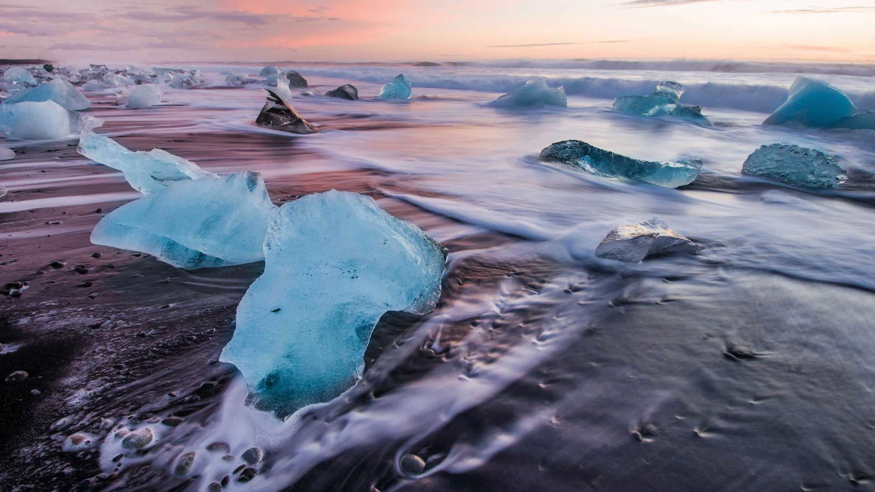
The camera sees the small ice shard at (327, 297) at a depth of 118.1 cm.
